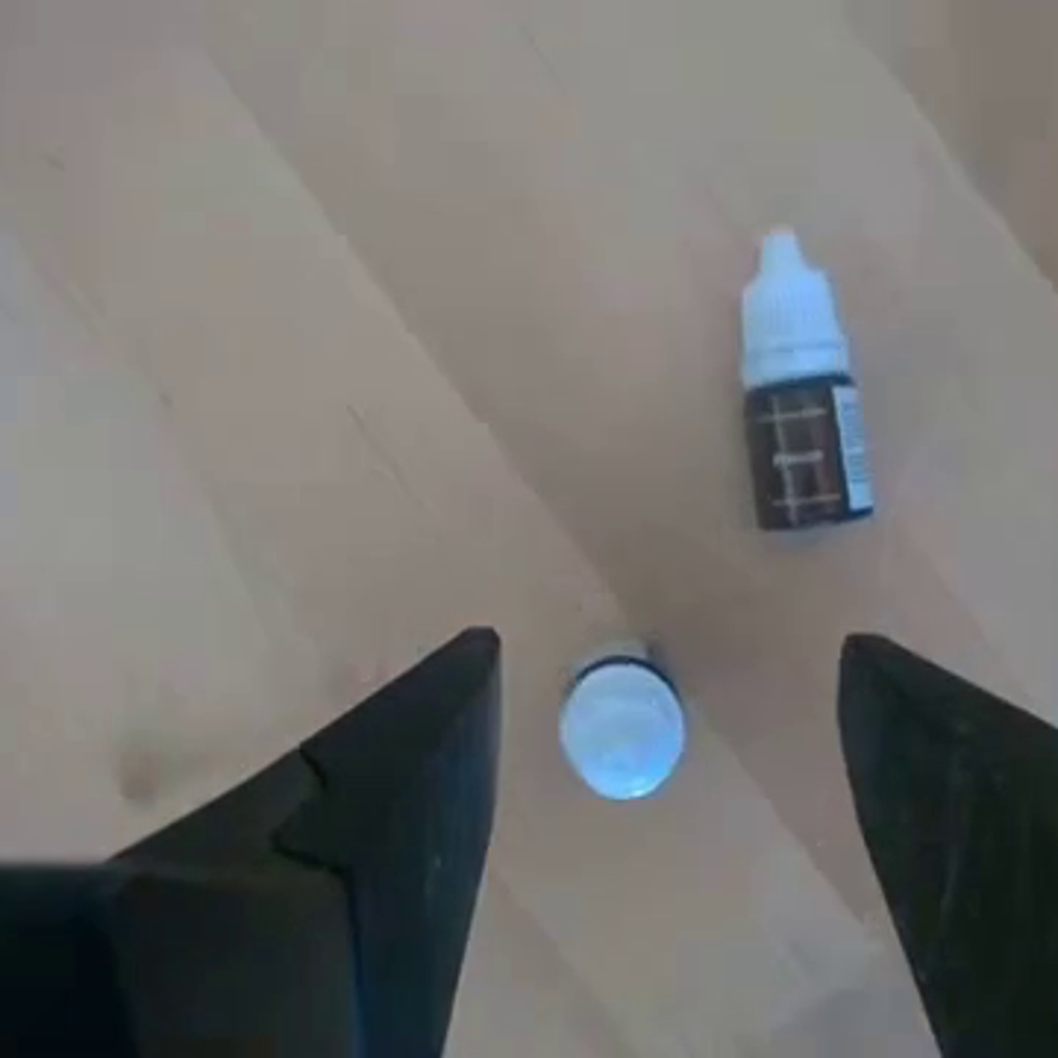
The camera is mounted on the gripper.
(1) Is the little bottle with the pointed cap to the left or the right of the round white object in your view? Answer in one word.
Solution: Right
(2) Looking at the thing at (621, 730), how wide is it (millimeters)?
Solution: 18 mm
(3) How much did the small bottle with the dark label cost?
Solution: I can't tell its price from this photo.
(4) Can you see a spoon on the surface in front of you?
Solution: No, there's no spoon.
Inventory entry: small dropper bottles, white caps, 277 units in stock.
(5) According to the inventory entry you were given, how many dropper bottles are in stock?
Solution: The entry lists 277 units in stock.
